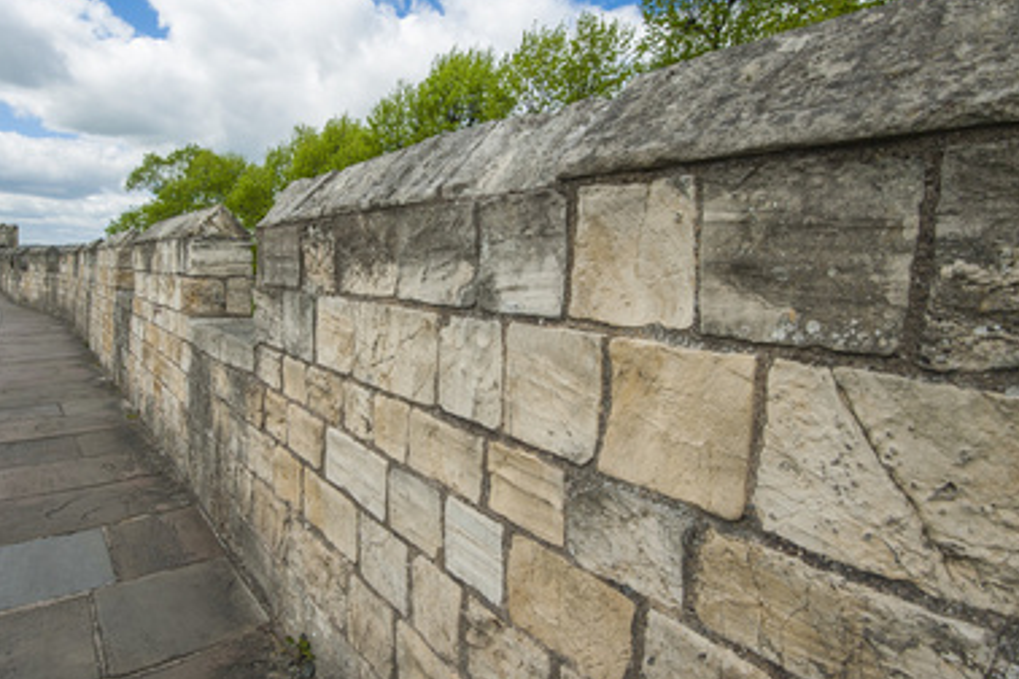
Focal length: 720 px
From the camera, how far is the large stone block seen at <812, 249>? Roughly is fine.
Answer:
roughly 113 cm
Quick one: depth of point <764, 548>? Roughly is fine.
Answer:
roughly 118 cm
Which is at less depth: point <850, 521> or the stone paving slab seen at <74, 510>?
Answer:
point <850, 521>
